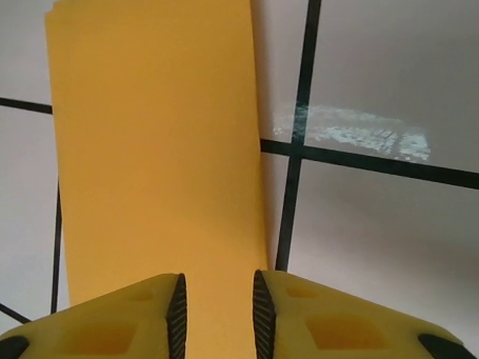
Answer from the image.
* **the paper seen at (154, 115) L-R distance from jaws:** left: 23 millimeters
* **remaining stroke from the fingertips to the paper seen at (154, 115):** 69 millimeters
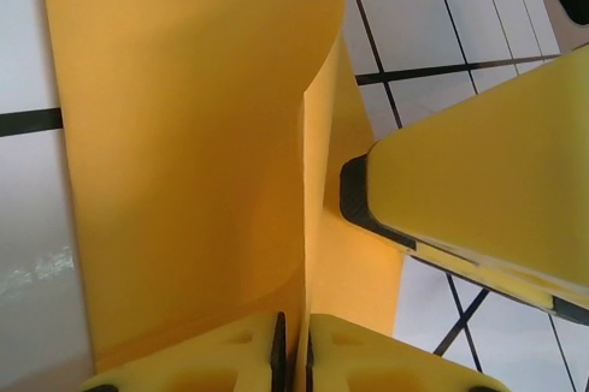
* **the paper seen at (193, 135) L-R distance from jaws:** left: 23 millimeters
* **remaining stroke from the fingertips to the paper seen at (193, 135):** 32 millimeters
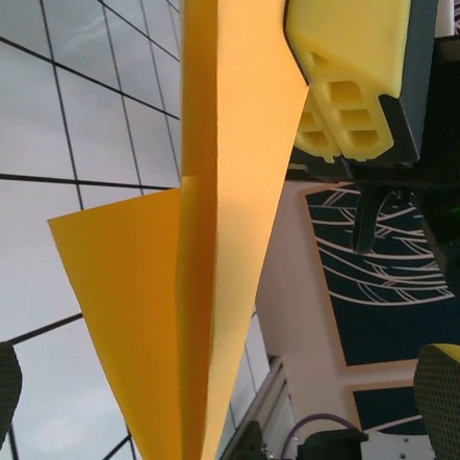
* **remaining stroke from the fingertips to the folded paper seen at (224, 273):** 14 millimeters
